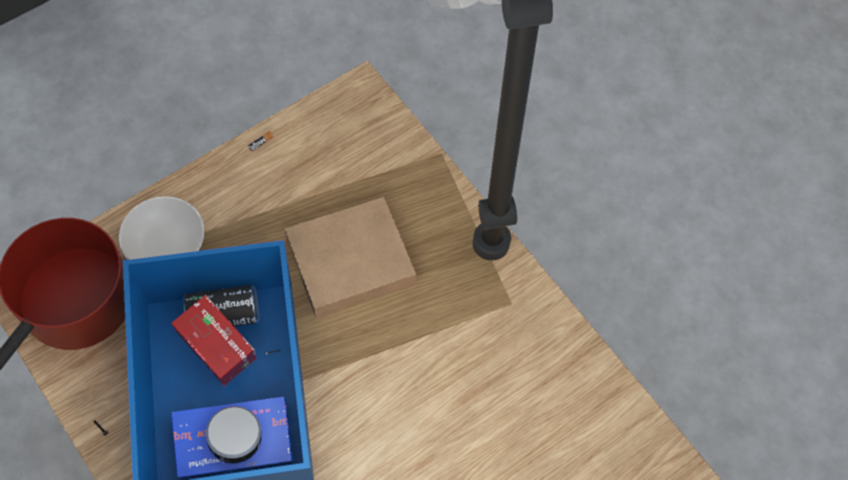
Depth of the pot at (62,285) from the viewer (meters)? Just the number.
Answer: 1.93
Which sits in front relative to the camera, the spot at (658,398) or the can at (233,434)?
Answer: can at (233,434)
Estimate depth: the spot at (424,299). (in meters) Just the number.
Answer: 1.95
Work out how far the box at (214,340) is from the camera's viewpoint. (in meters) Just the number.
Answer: 1.75
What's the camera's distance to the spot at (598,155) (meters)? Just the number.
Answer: 2.82
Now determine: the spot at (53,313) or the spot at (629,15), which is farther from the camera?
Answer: spot at (629,15)
